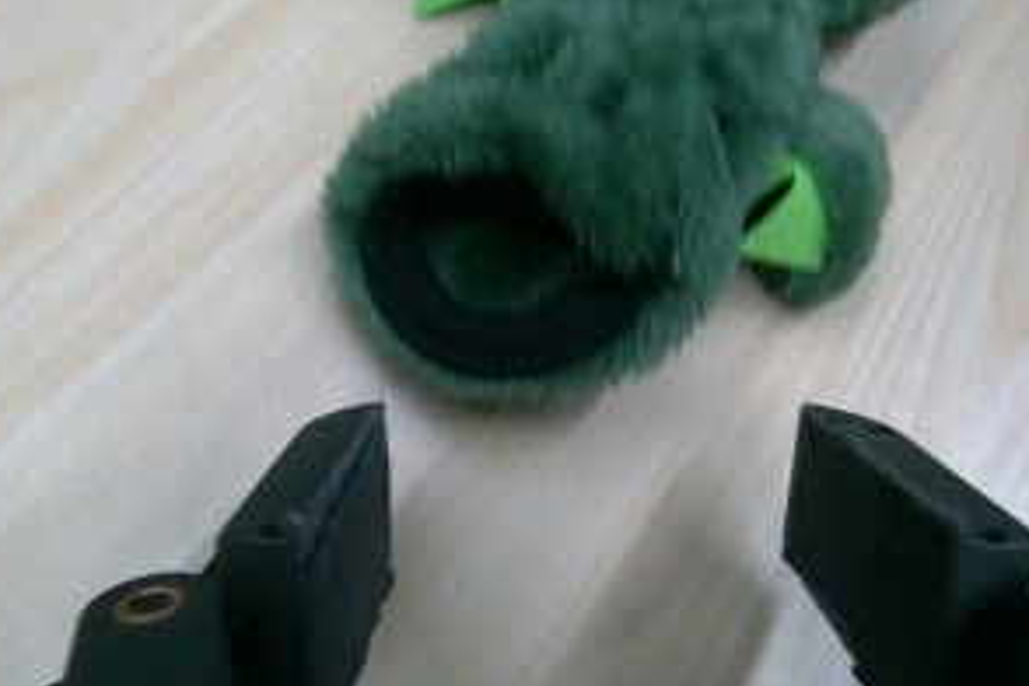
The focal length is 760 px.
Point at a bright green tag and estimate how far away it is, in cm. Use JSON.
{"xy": [785, 243], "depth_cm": 12.0}
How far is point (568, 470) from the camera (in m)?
0.118
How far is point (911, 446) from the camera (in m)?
0.084
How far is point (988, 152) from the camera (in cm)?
14.9
